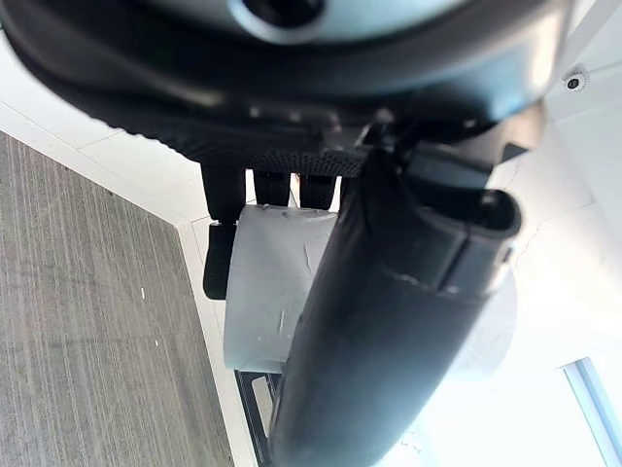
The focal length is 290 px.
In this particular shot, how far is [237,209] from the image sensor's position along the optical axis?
4.98 inches

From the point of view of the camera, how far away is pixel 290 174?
0.124m

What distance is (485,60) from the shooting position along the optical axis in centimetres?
4.4

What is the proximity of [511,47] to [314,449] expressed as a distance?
85 mm

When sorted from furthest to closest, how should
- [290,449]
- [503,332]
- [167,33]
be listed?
[503,332]
[290,449]
[167,33]

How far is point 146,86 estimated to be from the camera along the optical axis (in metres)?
0.047

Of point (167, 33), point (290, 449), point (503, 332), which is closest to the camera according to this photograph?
point (167, 33)

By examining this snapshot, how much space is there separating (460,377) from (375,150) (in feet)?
0.298

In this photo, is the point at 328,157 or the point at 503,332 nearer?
the point at 328,157

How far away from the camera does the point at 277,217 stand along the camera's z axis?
4.31 inches

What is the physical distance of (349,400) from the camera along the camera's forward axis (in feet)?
0.199

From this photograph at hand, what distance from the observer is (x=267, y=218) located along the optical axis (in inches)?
4.26

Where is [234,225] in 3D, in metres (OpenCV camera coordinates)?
(-0.040, -0.009, 0.129)

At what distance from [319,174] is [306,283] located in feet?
0.116

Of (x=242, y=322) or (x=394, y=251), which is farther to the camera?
(x=242, y=322)

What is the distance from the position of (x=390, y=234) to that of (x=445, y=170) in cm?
1.6

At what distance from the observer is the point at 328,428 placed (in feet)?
0.214

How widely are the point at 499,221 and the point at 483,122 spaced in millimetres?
18

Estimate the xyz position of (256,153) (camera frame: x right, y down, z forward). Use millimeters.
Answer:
(-17, -22, 72)

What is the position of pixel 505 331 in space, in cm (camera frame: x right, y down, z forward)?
(6.4, 3.0, 10.4)

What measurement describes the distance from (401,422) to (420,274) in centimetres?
3.6

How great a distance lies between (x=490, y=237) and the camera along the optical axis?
46 millimetres

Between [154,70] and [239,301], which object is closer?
[154,70]
